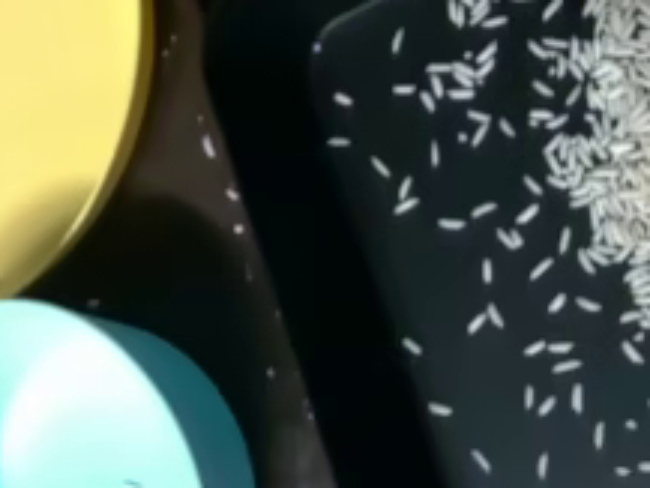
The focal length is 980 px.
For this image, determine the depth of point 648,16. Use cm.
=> It's about 22.9 cm away.
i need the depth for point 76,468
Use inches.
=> I'd estimate 11.8 in.
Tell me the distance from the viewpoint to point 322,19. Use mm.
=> 261 mm from the camera.
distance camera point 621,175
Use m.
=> It's 0.233 m away.
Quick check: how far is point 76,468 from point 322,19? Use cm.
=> That's roughly 15.5 cm.
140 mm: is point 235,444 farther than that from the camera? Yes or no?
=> Yes.
